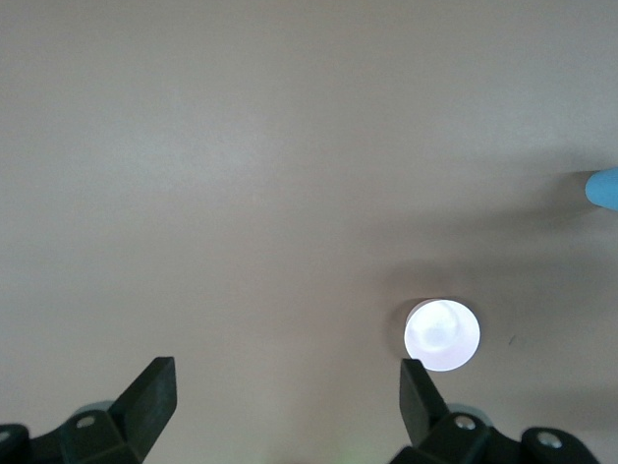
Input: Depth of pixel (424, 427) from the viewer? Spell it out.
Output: Twelve centimetres
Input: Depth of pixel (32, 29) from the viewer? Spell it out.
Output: Sixty centimetres
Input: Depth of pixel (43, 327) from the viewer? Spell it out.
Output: Sixty-six centimetres
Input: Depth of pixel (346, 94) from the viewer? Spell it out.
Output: Fifty-nine centimetres
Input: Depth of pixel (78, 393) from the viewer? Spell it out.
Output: Sixty-eight centimetres
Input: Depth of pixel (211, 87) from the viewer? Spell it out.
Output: Sixty centimetres
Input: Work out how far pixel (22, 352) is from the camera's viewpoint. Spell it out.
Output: Sixty-seven centimetres
